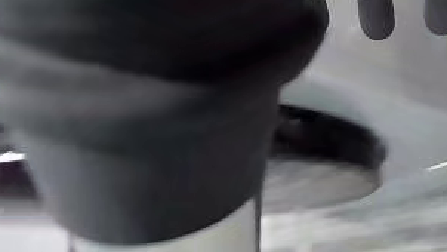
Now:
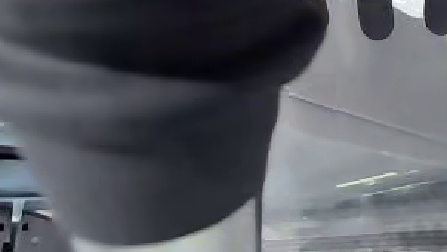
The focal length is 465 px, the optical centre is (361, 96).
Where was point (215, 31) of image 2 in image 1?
on the gripper
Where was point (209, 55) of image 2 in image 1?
on the gripper
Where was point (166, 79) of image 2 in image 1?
on the gripper
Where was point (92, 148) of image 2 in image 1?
on the gripper
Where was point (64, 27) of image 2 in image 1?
on the gripper
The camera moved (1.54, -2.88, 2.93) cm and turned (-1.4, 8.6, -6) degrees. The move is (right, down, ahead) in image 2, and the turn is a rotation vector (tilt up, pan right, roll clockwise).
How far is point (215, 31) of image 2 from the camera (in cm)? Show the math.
Match in image 1: it moves with the camera, so can't triangulate
Depth ≈ 5.4 cm
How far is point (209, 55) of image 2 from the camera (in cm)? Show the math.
Match in image 1: it moves with the camera, so can't triangulate
Depth ≈ 5.5 cm
